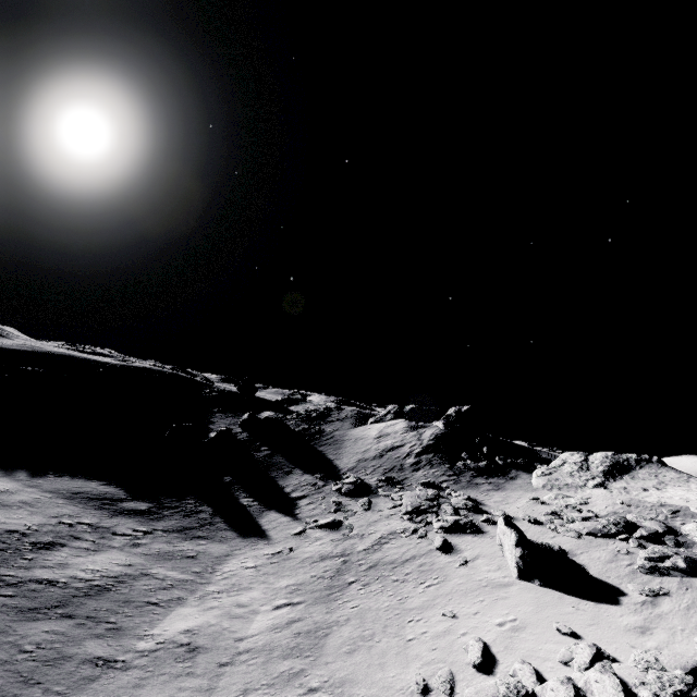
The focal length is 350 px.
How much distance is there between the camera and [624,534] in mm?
18047

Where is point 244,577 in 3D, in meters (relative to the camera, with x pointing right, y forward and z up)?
(-5.60, 18.75, -12.33)

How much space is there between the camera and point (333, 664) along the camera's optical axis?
12523 millimetres

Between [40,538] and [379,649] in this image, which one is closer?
[379,649]

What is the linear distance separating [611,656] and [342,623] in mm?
9518

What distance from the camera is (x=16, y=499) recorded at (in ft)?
70.2

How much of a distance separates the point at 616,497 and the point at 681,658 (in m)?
15.2

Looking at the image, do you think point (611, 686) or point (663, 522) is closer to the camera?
point (611, 686)

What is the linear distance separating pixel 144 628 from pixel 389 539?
43.1 ft

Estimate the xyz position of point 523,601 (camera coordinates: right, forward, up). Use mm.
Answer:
(7230, 14414, -10473)

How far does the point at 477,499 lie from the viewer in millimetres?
25547

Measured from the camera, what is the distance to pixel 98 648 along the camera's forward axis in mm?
12461

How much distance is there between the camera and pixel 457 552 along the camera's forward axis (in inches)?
752

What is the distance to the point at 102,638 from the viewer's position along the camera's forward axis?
12922mm

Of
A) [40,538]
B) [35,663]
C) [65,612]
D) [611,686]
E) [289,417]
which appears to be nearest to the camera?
[611,686]

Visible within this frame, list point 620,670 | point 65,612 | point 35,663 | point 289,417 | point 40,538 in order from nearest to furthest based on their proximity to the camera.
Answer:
point 620,670 < point 35,663 < point 65,612 < point 40,538 < point 289,417

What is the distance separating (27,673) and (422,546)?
17.2 meters

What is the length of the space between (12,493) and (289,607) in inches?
768

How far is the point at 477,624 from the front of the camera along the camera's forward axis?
1364 centimetres

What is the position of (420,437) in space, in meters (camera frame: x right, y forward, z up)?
(7.63, 36.72, -9.35)

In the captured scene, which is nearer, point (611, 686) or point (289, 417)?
point (611, 686)

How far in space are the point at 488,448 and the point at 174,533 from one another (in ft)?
88.5

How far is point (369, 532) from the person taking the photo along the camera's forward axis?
22641 mm
